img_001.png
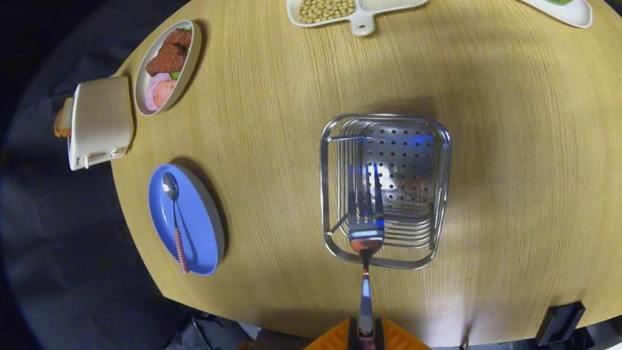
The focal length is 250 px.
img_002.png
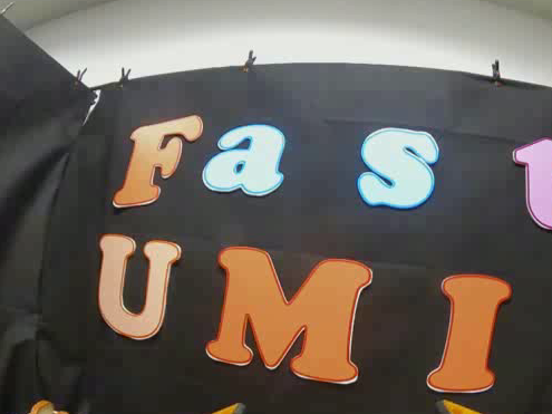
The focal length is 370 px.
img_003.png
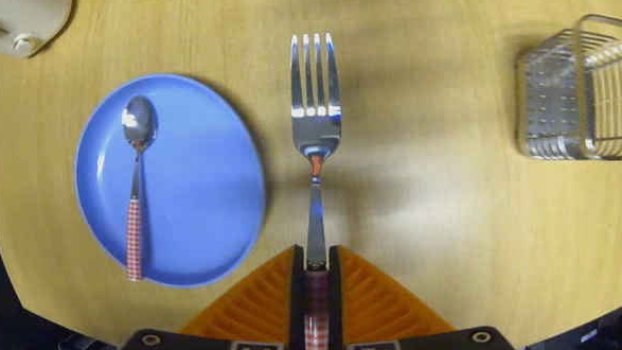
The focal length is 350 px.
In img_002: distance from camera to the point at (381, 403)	61.6 centimeters
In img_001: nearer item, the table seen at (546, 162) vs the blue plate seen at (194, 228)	The table
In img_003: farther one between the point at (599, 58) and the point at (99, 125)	The point at (99, 125)
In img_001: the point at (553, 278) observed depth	15.5 centimeters
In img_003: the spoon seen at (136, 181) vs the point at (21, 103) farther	The point at (21, 103)
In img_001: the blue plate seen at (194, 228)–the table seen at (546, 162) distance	48.6 centimeters
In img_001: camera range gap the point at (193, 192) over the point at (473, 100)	18.5 centimeters
